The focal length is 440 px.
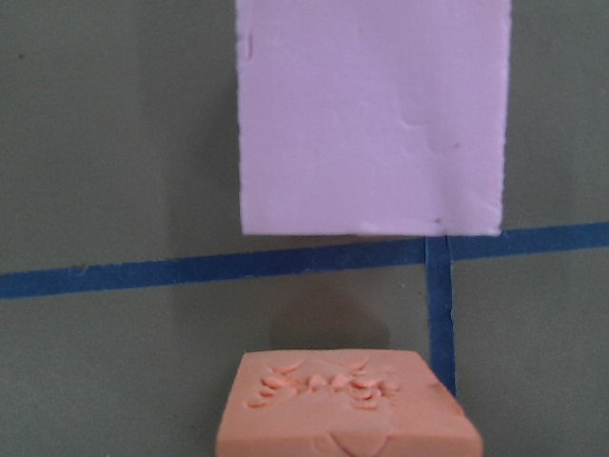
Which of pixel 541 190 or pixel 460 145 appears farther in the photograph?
pixel 541 190

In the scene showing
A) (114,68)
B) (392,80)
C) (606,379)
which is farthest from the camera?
(606,379)

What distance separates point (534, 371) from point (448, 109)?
4.92 inches

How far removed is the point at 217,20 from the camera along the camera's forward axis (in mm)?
155

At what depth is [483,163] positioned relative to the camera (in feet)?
0.344

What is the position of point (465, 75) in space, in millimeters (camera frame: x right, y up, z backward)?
(37, 36, -102)

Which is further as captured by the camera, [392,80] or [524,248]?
[524,248]

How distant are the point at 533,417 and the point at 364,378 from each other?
95 millimetres

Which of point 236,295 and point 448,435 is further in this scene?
point 236,295

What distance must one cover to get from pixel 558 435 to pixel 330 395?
11.9cm

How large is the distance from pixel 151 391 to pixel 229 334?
3.8cm

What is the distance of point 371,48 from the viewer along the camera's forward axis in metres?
0.101

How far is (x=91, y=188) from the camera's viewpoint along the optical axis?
0.161 meters

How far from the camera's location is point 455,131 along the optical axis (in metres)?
0.104

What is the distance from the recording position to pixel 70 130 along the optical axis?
15.8 centimetres

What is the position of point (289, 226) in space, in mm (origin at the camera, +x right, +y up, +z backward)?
(-4, 1, -105)

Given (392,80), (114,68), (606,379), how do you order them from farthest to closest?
(606,379)
(114,68)
(392,80)

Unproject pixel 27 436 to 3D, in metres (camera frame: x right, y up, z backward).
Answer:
(-0.109, -0.080, -0.172)

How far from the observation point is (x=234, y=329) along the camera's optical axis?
0.555 ft

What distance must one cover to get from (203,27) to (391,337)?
0.133m

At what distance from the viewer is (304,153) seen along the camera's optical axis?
10.3 cm

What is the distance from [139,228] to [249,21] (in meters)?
0.093

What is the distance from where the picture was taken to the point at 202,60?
6.17 inches
